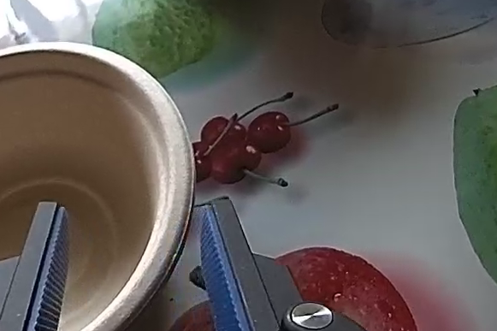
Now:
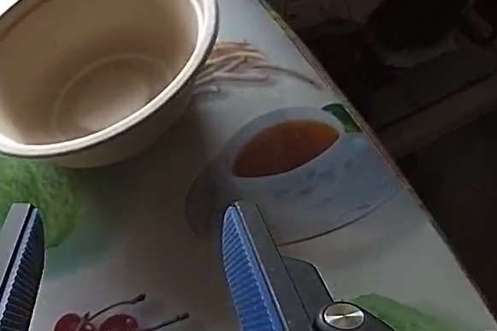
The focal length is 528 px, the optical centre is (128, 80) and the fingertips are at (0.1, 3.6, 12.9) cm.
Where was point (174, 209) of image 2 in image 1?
[310, 22]
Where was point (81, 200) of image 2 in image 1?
[217, 23]
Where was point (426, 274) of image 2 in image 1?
out of view
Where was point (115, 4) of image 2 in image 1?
out of view
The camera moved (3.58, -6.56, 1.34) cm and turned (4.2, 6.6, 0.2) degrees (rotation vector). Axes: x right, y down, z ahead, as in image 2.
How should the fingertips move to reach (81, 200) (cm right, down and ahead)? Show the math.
Match in image 1: (217, 23)
Lens distortion: small
With the camera's turn undone = (217, 23) rotated by (-4.2, -6.6, -0.2) degrees = (155, 62)
Shift in y = 62 - 200 = -138 px
Pixels from centre = 62 - 80 = -18 px
Depth = (focal length · move down - pixels from centre · move ahead) / shift = (528 · (-6.56) - (-18) · 1.34) / (-138) = (-3463.68 - (-24.12)) / (-138) = -3439.56 / (-138) = 24.9 cm
Right of the camera ≈ -2.3 cm
Down from the camera ≈ 5.8 cm
Offset = (right, down, depth) - fingertips = (-2.3, 5.8, 24.9) - (0.1, 3.6, 12.9) = (-2.4, 2.2, 12.0) cm
Would the fingertips close on that exact spot? no
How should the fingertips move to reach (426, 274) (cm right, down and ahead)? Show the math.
Match in image 1: out of view, so can't triangulate
Depth ≈ 17.1 cm
Right of the camera ≈ 11.5 cm
Down from the camera ≈ 7.5 cm
Offset = (right, down, depth) - fingertips = (11.5, 7.5, 17.1) - (0.1, 3.6, 12.9) = (11.4, 3.9, 4.2) cm
Would the fingertips close on that exact spot? no
